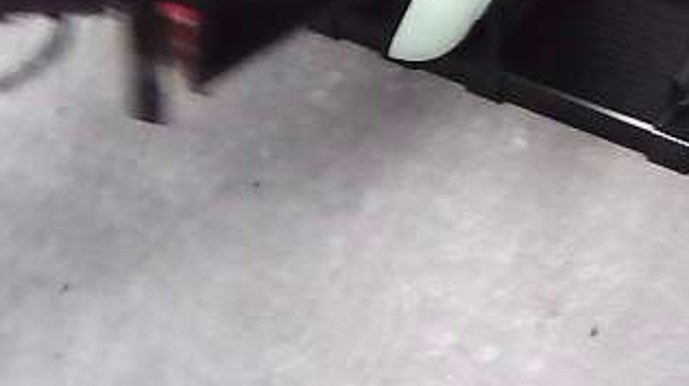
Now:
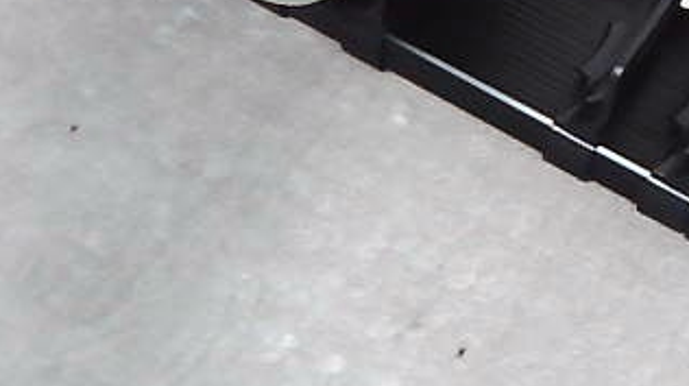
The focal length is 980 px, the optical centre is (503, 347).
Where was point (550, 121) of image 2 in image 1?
[650, 126]
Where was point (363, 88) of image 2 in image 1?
[486, 120]
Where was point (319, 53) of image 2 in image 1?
[447, 96]
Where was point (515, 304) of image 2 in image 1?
[636, 286]
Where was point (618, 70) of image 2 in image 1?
out of view
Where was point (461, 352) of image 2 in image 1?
[593, 332]
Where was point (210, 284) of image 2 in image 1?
[380, 298]
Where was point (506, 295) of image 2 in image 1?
[628, 280]
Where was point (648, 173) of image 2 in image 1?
out of view
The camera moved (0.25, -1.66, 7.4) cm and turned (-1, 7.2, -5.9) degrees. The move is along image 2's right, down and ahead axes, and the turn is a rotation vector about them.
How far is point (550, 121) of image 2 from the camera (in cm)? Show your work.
In image 1: (650, 126)
Lens distortion: small
Corrected for the turn = (650, 126) rotated by (1, -7.2, 5.9) degrees = (549, 121)
Shift in x = 549 − 550 = -1 px, too small to triangulate
Estimated depth ≈ 44.1 cm
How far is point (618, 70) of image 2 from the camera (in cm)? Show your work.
In image 1: out of view, so can't triangulate
Estimated depth ≈ 40.6 cm
